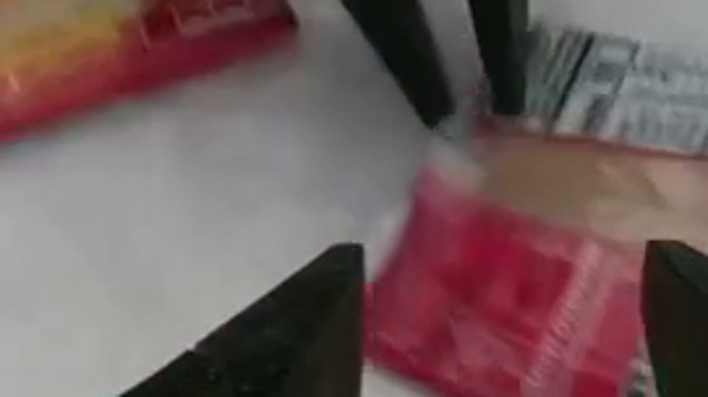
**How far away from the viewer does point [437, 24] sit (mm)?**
I'd estimate 228 mm.

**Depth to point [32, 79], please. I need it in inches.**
Close to 9.1 in.

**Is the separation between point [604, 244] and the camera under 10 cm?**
nope

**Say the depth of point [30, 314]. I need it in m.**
I'd estimate 0.199 m.

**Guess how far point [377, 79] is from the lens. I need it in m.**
That's 0.220 m.

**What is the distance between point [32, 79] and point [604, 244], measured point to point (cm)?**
Close to 15.5 cm.

